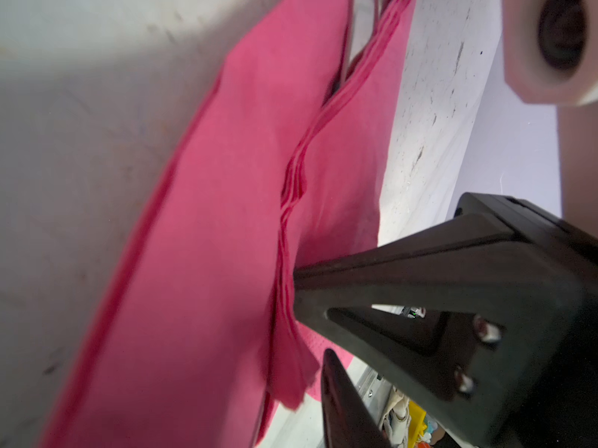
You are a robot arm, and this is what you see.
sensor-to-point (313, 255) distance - 10.6 centimeters.
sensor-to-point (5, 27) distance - 3.1 centimeters.
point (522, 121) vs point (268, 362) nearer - Point (268, 362).
